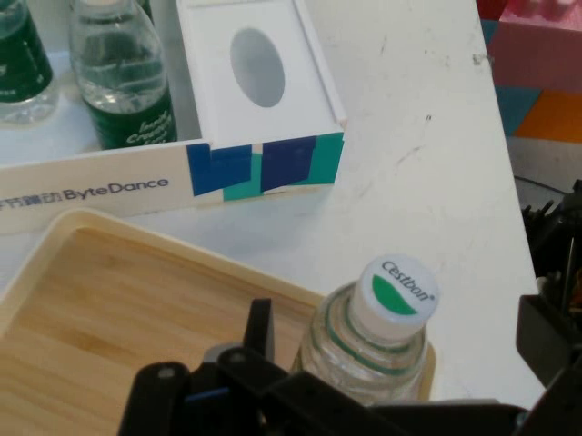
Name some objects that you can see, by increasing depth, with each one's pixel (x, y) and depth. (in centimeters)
- clear plastic water bottle: [367, 340], 23.5 cm
- clear plastic water bottle: [117, 63], 34.3 cm
- wooden tray: [102, 299], 40.5 cm
- white ByteDance box: [269, 109], 41.1 cm
- clear plastic water bottle: [28, 88], 44.6 cm
- pink box: [542, 50], 98.9 cm

